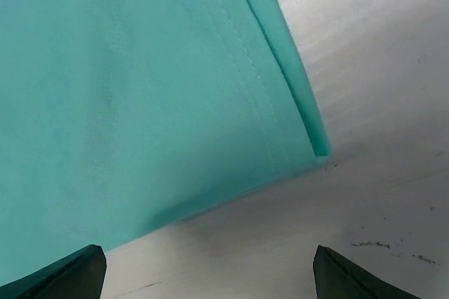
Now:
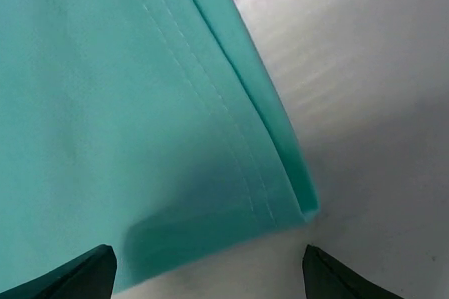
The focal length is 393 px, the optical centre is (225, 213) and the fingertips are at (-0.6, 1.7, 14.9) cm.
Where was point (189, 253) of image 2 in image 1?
[208, 203]
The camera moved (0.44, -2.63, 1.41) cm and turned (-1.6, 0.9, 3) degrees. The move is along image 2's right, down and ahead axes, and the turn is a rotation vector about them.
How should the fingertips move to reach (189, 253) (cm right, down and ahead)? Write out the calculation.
Same point in image 1: (208, 203)
Lens distortion: small
Corrected for the turn = (208, 203) rotated by (1.6, -0.9, -3) degrees = (201, 193)
Shift in y = 193 - 253 = -60 px
Pixels from centre = 193 - 213 = -20 px
Depth = (focal length · move down - pixels from centre · move ahead) / shift = (393 · (-2.63) - (-20) · 1.41) / (-60) = (-1033.59 - (-28.2)) / (-60) = -1005.39 / (-60) = 16.8 cm
Right of the camera = (x - centre x) · depth / focal length = (189 - 225) · 16.8 / 393 = -1.5 cm
Down from the camera = (y - centre y) · depth / focal length = (253 - 213) · 16.8 / 393 = 1.7 cm
From the fingertips = (right, down, depth) - fingertips = (-1.5, 1.7, 16.8) - (-0.6, 1.7, 14.9) = (-0.9, 0.0, 1.9) cm
If I closed now, would that point be between the fingertips? maybe
